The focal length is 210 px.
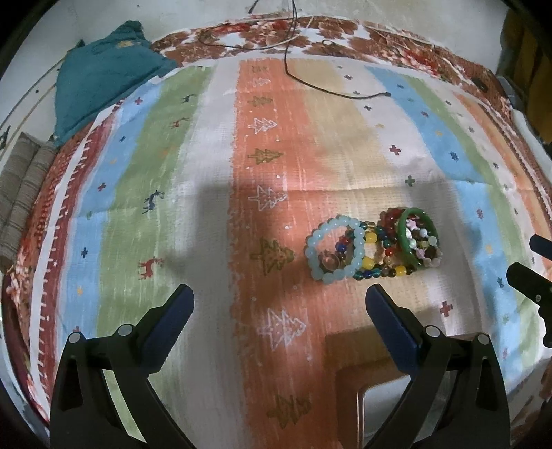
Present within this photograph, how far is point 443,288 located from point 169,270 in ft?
1.000

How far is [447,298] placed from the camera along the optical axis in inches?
7.03

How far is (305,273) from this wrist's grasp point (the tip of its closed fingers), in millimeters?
70

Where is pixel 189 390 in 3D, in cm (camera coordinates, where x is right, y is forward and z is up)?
(-8.4, 14.0, -15.1)

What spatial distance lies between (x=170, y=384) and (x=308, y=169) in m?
0.282

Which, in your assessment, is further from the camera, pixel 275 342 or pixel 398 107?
pixel 398 107

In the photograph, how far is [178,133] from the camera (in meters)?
0.279

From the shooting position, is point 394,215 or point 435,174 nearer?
point 394,215

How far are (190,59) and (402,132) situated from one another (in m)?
0.576

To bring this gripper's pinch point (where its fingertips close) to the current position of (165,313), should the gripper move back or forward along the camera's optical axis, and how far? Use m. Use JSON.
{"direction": "back", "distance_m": 0.052}

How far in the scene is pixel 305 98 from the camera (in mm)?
314

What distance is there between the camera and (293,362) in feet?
0.516

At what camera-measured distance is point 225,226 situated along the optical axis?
8.43 inches

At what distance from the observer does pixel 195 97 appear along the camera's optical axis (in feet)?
1.061

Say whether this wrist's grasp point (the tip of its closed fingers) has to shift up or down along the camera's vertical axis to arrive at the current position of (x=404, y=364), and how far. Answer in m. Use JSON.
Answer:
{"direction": "down", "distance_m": 0.019}

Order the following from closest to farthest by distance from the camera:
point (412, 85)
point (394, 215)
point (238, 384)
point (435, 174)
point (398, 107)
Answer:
point (238, 384) → point (394, 215) → point (435, 174) → point (398, 107) → point (412, 85)

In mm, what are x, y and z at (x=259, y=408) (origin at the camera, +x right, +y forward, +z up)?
(-18, 135, -157)

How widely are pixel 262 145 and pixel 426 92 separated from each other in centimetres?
49.9

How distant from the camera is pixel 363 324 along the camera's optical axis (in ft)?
0.573

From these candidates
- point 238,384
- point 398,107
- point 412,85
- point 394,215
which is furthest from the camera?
point 412,85

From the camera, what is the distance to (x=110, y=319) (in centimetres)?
16.7

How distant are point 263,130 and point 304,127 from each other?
5.8cm

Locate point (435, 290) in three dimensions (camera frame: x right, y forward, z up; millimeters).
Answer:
(176, 185, -70)

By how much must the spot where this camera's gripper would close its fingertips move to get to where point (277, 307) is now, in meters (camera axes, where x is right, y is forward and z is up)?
(-0.001, 0.048, -0.036)

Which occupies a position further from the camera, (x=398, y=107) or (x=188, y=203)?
(x=398, y=107)

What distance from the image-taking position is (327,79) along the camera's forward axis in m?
0.347

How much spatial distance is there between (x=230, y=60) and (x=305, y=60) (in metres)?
0.183
